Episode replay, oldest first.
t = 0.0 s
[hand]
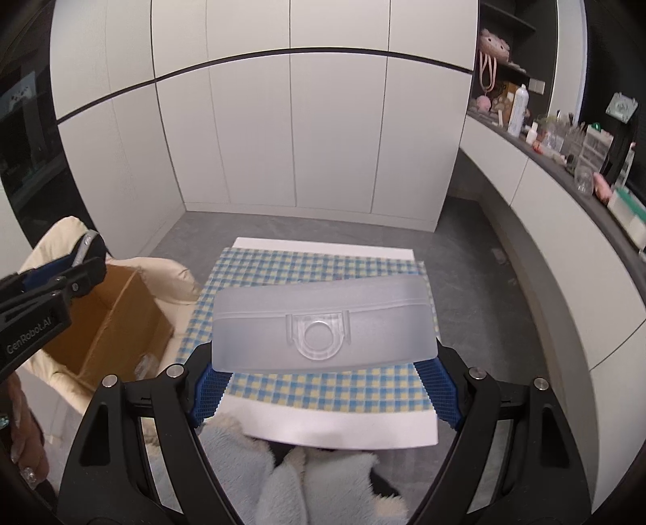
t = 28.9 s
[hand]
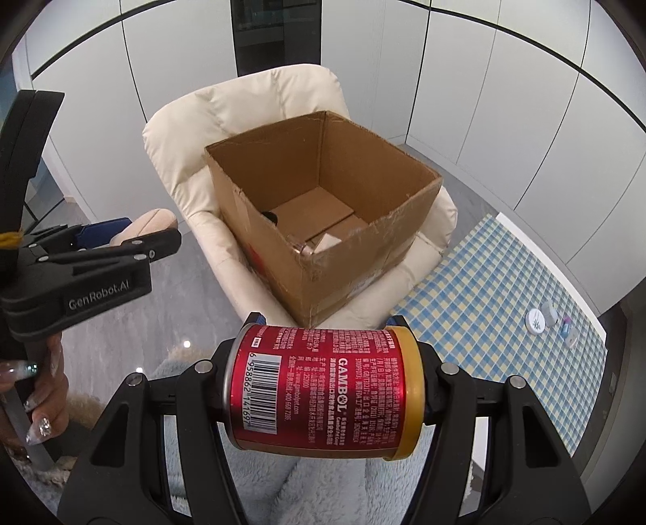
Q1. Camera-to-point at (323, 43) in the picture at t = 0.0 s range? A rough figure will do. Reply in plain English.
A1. Depth: 85 centimetres.

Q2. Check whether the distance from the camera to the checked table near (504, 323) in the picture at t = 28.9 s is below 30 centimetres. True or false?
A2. False.

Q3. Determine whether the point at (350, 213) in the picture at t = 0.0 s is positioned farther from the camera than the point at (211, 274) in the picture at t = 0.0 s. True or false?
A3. True.

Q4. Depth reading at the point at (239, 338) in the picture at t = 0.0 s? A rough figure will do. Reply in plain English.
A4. Roughly 8 centimetres.

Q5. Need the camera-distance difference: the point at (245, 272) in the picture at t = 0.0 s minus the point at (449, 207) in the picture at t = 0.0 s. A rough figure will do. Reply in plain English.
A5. Depth difference is -110 centimetres.

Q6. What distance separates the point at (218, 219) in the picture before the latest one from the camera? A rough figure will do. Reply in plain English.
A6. Looks like 159 centimetres.

